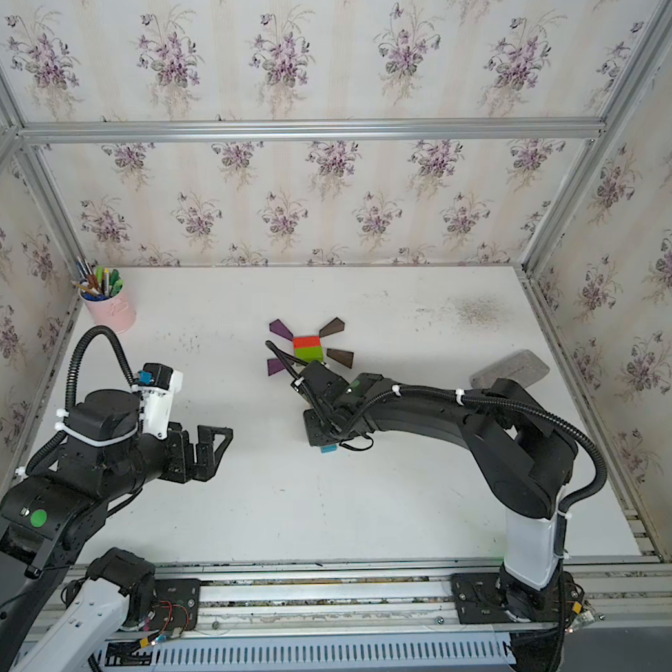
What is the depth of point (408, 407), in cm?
59.7
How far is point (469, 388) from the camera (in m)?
1.000
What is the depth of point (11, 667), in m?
0.511
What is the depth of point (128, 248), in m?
1.211
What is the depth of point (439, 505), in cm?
84.4
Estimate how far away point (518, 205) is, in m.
1.142
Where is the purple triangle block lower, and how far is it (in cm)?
(278, 326), 107.7 cm
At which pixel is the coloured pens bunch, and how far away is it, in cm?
(96, 283), 104.3 cm
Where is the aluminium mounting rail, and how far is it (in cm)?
(394, 600), 76.2 cm
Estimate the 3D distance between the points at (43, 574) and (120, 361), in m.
0.231
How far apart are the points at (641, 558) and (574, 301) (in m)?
0.547
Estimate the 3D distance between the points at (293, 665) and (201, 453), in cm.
38.6
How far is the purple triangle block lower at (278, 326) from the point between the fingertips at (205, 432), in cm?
42.7
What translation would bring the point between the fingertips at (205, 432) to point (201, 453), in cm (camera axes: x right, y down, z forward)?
1.3, 0.1, -9.8
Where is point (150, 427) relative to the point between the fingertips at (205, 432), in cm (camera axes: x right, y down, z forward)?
-5.1, -3.1, -9.5
